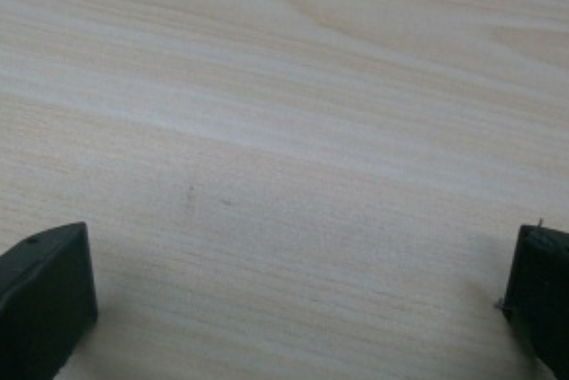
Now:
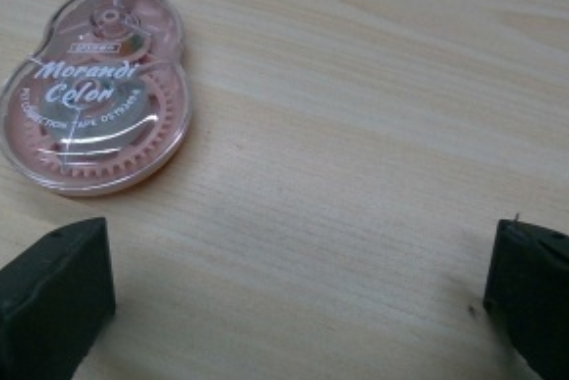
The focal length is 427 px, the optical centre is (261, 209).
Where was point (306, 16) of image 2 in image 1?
[286, 45]
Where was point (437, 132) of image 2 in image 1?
[438, 169]
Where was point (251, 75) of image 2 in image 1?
[232, 117]
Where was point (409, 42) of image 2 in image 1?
[399, 67]
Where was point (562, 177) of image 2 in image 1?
out of view
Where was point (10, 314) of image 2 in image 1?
on the gripper
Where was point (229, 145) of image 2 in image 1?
[216, 202]
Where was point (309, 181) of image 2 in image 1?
[308, 237]
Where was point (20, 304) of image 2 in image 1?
on the gripper
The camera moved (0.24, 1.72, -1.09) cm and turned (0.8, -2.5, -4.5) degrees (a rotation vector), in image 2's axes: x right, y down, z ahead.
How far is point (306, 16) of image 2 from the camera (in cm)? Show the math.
Match in image 1: (286, 45)
Lens distortion: small
With the camera's turn undone = (286, 45) rotated by (-0.8, 2.5, 4.5) degrees = (317, 54)
Parallax in y = 54 − 16 = 38 px
Pixels from centre = 54 − 209 = -155 px
Depth = (focal length × move down − pixels from centre × move ahead) / parallax = (427 × 1.72 − (-155) × (-1.09)) / 38 = (734.44 − 168.95) / 38 = 565.49 / 38 = 14.9 cm
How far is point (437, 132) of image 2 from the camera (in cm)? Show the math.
Match in image 1: (438, 169)
Lens distortion: small
With the camera's turn undone = (438, 169) rotated by (-0.8, 2.5, 4.5) degrees = (462, 189)
Parallax in y = 189 − 132 = 57 px
Pixels from centre = 189 − 209 = -20 px
Depth = (focal length × move down − pixels from centre × move ahead) / parallax = (427 × 1.72 − (-20) × (-1.09)) / 57 = (734.44 − 21.8) / 57 = 712.64 / 57 = 12.5 cm
